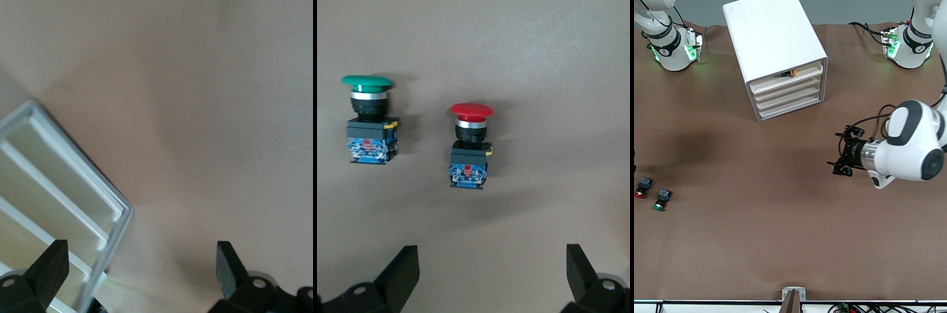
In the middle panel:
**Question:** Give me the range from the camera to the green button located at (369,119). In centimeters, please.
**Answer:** Approx. 23.0 cm.

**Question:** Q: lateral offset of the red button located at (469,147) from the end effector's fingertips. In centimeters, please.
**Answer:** Left by 2.5 cm.

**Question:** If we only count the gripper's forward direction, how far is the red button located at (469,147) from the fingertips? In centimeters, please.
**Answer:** Approx. 8.4 cm.

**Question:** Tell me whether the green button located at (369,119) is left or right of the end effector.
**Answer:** Left.

